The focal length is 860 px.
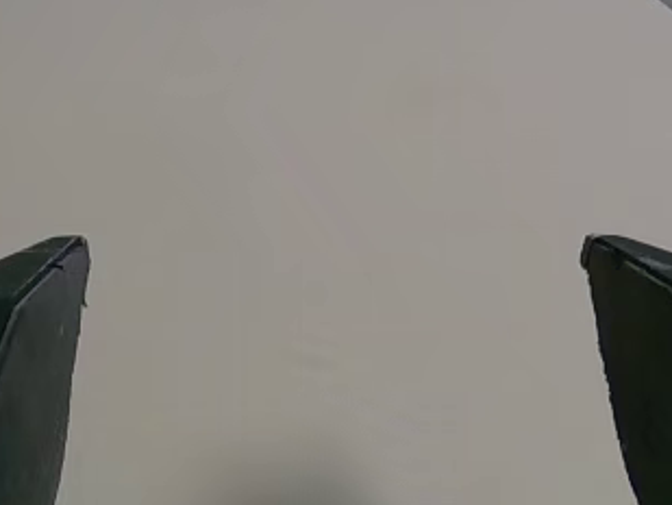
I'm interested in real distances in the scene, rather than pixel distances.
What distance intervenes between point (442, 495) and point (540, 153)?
5.78 inches

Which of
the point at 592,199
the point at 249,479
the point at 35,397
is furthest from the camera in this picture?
the point at 592,199

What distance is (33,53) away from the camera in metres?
0.29

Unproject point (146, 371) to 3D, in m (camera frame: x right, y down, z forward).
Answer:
(-0.043, 0.027, 0.193)

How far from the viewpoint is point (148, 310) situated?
20.7 cm

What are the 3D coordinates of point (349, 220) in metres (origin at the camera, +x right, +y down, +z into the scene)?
(0.003, -0.009, 0.248)

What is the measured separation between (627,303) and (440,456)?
82mm

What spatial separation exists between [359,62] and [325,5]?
2.04 inches

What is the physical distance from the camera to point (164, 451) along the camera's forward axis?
6.97 inches

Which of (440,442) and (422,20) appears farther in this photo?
(422,20)

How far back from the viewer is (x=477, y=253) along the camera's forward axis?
245mm

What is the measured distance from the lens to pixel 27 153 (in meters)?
0.25

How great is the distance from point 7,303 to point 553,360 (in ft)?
0.51

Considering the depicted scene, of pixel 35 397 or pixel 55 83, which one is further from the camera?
pixel 55 83

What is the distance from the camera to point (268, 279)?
223mm

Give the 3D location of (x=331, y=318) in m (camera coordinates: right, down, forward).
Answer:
(-0.001, 0.016, 0.216)

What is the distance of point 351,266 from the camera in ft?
0.76

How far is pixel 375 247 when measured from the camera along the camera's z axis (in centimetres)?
24.1

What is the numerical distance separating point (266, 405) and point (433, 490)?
0.04m

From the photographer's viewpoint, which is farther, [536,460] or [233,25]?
[233,25]

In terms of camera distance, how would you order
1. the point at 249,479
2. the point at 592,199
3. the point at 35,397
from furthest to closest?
the point at 592,199
the point at 249,479
the point at 35,397

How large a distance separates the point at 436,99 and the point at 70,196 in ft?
0.46

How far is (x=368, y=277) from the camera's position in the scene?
230mm
